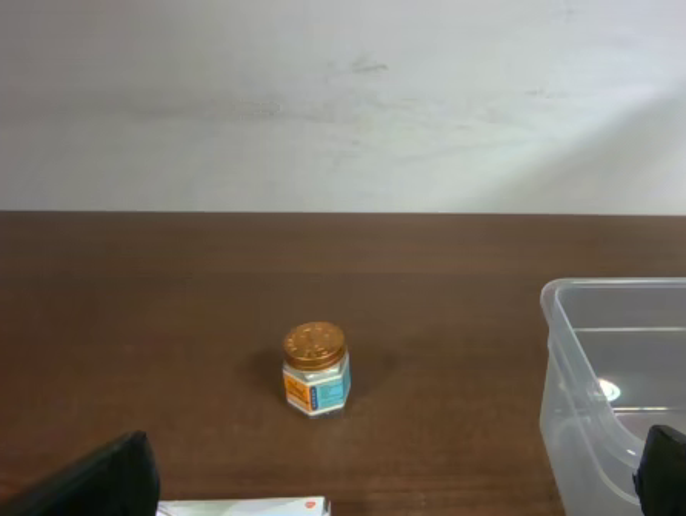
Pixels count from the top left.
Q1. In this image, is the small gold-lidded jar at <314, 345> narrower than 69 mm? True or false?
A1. true

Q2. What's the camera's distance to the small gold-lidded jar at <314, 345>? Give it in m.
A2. Somewhere near 0.324 m.

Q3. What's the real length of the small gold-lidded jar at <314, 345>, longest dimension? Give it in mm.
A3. around 61 mm

